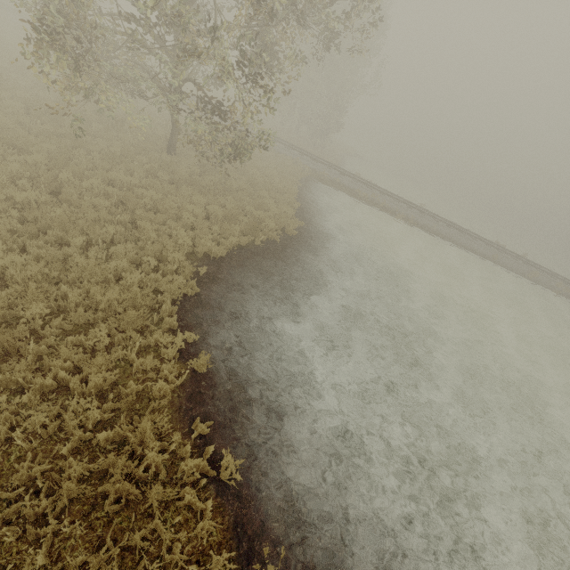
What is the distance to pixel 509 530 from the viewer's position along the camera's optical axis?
6707mm

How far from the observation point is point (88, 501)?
164 inches

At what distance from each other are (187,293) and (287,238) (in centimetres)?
649

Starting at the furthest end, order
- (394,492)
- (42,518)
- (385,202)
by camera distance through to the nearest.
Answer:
(385,202) > (394,492) > (42,518)

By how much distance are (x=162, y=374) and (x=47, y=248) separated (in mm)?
4341

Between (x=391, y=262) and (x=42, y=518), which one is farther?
(x=391, y=262)

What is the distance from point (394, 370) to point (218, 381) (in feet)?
19.5

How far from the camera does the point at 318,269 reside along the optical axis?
12.4m

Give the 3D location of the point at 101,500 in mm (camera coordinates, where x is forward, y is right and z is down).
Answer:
(4227, -2714, 3190)

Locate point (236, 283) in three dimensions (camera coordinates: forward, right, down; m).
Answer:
(9.41, -1.60, -0.04)

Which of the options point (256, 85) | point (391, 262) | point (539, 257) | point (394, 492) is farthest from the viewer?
point (539, 257)

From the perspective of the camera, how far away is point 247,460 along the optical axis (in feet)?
17.9

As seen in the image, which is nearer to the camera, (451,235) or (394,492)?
(394,492)

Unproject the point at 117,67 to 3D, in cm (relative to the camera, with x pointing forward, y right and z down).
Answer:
(1283, -756, -980)

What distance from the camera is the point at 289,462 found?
5766mm

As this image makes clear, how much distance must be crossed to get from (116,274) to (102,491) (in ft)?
15.8

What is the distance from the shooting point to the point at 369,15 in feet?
88.6

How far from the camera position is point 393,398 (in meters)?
8.42

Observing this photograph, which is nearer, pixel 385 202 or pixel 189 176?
pixel 189 176

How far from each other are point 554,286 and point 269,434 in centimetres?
3268

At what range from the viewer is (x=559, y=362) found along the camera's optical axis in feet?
51.4
